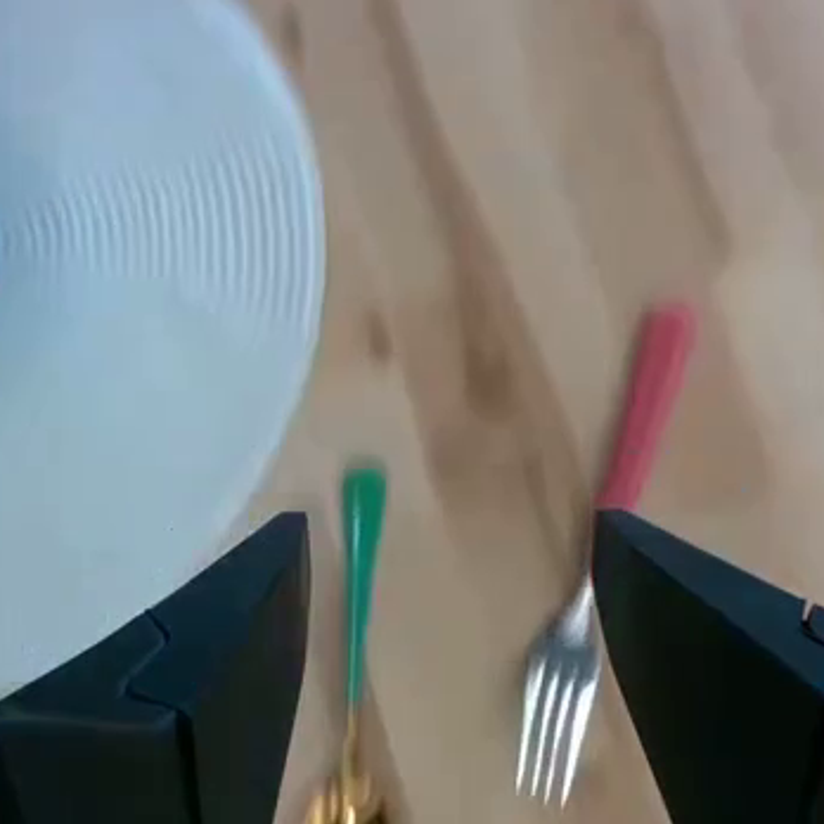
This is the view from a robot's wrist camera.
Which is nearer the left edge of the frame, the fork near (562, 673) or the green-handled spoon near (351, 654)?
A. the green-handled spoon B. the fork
A.
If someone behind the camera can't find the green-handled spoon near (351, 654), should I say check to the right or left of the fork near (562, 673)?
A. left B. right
A.
